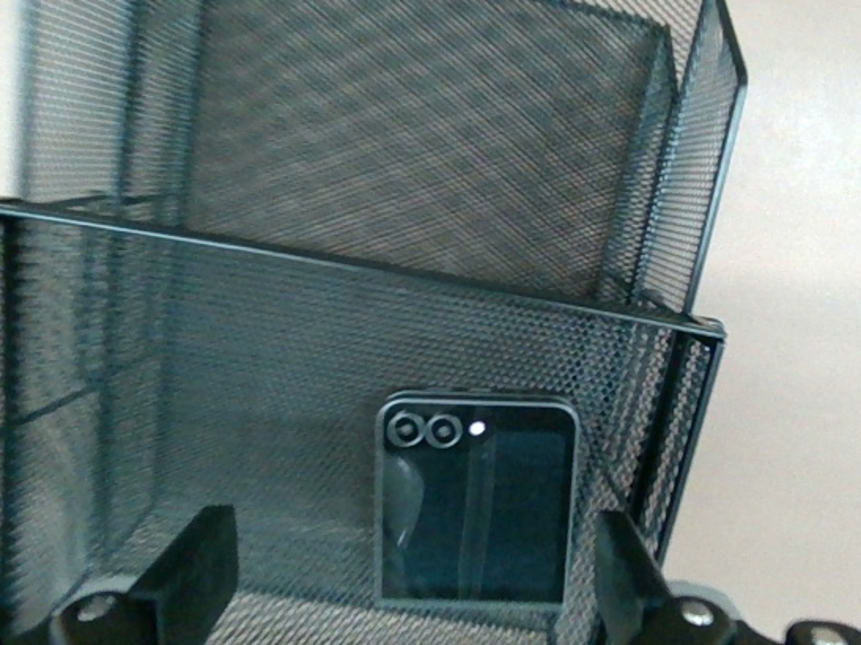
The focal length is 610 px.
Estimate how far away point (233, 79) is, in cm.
32.0
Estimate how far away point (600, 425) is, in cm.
26.6
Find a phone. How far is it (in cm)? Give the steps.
Location: (477, 466)
Edge pixels: (377, 499), (572, 502)
Apparent size = √((572 − 377)² + (502 − 499)²) = 195 px
Physical size ≈ 7.1 cm
Depth = focal length × physical size / apparent size = 610 × 7.1 / 195 = 22.2 cm
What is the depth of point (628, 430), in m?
0.249
